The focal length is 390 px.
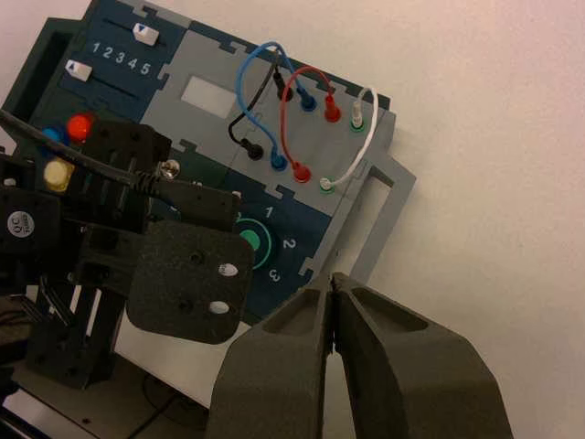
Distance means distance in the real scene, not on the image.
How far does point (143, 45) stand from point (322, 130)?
191 millimetres

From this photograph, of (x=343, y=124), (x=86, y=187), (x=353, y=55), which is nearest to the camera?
(x=86, y=187)

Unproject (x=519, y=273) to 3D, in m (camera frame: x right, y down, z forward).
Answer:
(0.211, 0.050, 0.350)

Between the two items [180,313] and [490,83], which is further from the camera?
[490,83]

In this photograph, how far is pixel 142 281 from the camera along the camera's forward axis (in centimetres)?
15.6

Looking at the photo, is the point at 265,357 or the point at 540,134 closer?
the point at 265,357

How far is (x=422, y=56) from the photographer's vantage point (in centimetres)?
39.0

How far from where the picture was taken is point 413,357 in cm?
7.6

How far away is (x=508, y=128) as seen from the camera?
1.194 feet

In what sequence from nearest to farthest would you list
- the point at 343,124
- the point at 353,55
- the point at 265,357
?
the point at 265,357, the point at 343,124, the point at 353,55

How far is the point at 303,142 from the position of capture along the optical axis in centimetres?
32.2

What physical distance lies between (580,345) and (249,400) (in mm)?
382

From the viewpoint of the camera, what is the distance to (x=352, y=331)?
0.106 m

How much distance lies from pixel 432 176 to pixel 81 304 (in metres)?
0.311

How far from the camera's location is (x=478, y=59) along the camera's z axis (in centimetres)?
37.7

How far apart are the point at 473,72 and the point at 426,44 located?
0.056 meters

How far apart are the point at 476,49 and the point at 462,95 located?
0.163 ft

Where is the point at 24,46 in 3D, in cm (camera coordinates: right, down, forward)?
(-31.9, -20.7, 47.4)

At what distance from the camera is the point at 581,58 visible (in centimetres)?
35.6

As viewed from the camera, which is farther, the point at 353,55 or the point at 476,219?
the point at 353,55

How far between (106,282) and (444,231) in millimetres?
298

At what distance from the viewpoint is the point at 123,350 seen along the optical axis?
16.92 inches

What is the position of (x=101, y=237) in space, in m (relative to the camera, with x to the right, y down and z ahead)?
(-0.086, 0.008, 0.180)
